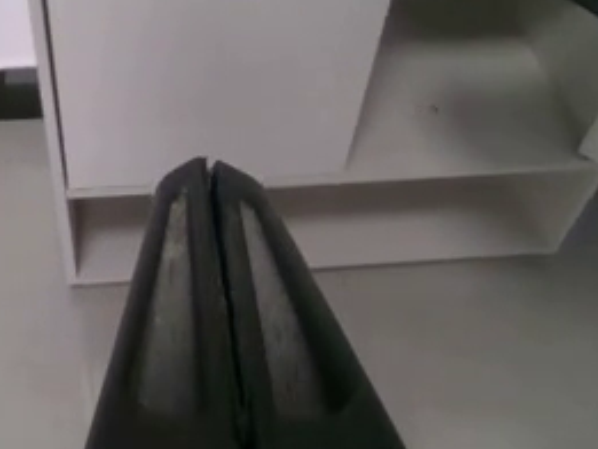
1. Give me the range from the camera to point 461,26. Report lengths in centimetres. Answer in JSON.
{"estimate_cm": 58.6}
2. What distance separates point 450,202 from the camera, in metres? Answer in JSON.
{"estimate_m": 0.607}
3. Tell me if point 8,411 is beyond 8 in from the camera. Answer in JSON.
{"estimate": true}
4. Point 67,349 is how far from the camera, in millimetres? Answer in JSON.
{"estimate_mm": 481}
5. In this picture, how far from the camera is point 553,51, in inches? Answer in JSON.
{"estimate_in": 21.4}
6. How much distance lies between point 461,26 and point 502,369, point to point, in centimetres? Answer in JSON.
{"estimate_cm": 25.1}
